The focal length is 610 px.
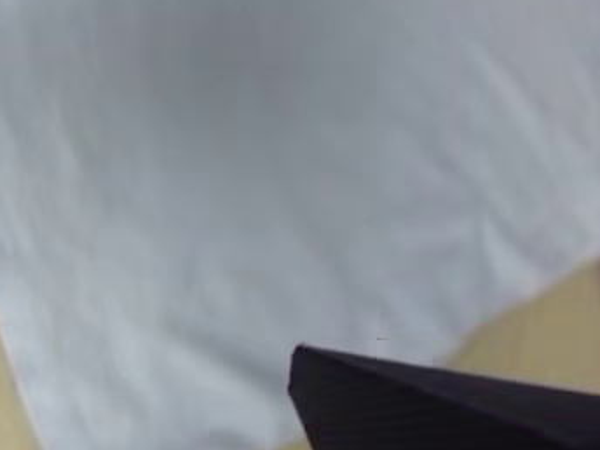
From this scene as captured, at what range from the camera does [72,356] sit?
222 millimetres

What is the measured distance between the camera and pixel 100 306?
231 millimetres

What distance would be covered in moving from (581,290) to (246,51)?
0.982 feet

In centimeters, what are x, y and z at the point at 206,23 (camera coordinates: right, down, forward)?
(-4.2, -9.7, 27.9)

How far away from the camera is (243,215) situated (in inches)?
10.70

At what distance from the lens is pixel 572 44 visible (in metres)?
0.472

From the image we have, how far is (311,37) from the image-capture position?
0.312 m

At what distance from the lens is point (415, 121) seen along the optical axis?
34.1 cm

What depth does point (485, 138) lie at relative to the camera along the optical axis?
0.374 m

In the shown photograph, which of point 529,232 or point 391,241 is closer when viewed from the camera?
point 391,241

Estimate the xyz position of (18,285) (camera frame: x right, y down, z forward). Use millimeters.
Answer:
(-108, 24, 215)

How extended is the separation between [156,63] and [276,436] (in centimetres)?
17.8

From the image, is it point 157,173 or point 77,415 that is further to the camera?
point 157,173

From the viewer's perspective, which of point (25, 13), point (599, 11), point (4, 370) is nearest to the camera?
point (4, 370)

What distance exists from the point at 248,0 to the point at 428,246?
0.529ft

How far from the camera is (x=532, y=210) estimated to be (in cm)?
39.0

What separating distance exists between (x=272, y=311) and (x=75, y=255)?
3.64 inches

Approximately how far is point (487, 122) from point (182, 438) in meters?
0.268

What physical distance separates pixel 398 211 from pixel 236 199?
0.317ft

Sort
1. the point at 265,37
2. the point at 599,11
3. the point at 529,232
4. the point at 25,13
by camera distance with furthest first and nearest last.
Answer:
the point at 599,11
the point at 529,232
the point at 265,37
the point at 25,13

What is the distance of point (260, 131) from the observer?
0.284m

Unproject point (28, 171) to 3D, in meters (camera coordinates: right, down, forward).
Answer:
(-0.108, -0.021, 0.223)

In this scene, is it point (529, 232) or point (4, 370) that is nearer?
point (4, 370)
